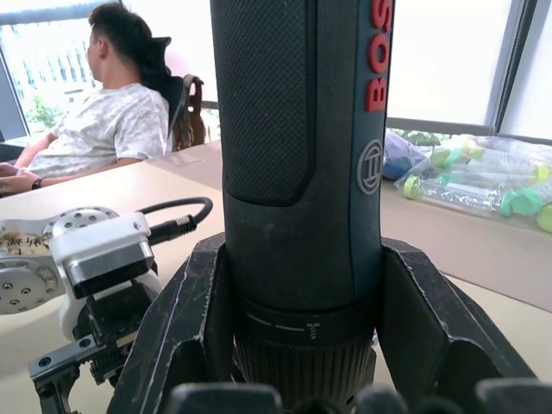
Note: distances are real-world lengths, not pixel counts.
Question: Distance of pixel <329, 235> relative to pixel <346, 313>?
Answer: around 0.8 inches

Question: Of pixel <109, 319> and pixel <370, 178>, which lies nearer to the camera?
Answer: pixel <370, 178>

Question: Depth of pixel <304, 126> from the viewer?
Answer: around 2.4 inches

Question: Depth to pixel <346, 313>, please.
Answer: around 2.9 inches

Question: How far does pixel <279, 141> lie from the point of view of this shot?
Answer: around 2.5 inches

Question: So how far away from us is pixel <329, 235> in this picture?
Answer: around 2.6 inches

